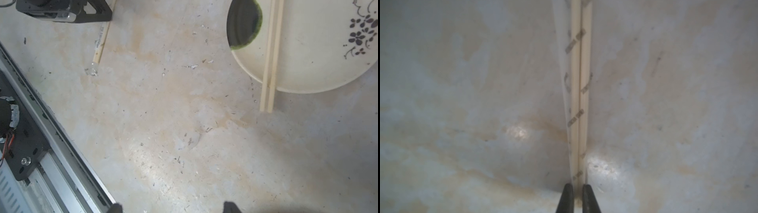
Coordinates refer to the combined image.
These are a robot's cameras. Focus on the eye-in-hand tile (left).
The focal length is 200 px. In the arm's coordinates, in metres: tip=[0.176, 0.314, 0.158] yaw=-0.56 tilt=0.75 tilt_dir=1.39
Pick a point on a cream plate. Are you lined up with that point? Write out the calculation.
Cream plate: pixel (327, 1)
Where the gripper would land if lowered straight down: (217, 168)
Gap right in the image ~ 0.123 m
Gap up in the image ~ 0.165 m
Image right, in the arm's axes = (cos(yaw), sin(yaw)) = (cos(-0.56), sin(-0.56)) = (0.847, -0.531)
Image up, in the arm's axes = (-sin(yaw), cos(yaw)) = (0.531, 0.847)
Move = gap right * image right + gap up * image up = 0.123 * (0.847, -0.531) + 0.165 * (0.531, 0.847) = (0.192, 0.074) m
Goal = tip + move = (0.176, 0.314) + (0.192, 0.074) = (0.368, 0.388) m
Distance to move = sqrt(0.192**2 + 0.074**2) = 0.206 m
Lined up (within 0.02 m)? 0.206 >= 0.02, so no
